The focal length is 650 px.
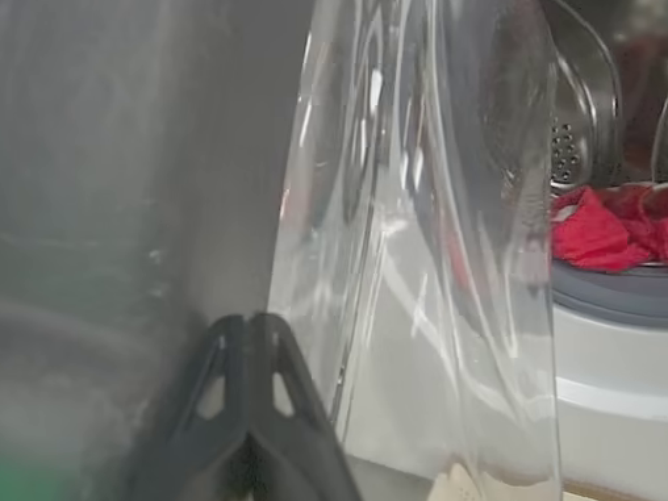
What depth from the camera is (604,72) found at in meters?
0.764

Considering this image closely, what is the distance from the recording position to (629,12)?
72.7 centimetres

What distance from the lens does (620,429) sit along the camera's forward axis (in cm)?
55.8

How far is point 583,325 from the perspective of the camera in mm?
543

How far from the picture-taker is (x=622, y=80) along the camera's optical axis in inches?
30.01

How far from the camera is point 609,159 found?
79.2 centimetres

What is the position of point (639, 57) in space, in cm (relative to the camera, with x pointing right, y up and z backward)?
(33.5, 21.4, -74.6)

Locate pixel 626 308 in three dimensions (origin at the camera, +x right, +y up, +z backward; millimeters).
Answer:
(220, -44, -523)

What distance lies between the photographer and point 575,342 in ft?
1.812

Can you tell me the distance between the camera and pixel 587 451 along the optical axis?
22.89 inches

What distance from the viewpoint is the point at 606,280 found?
53.5 cm
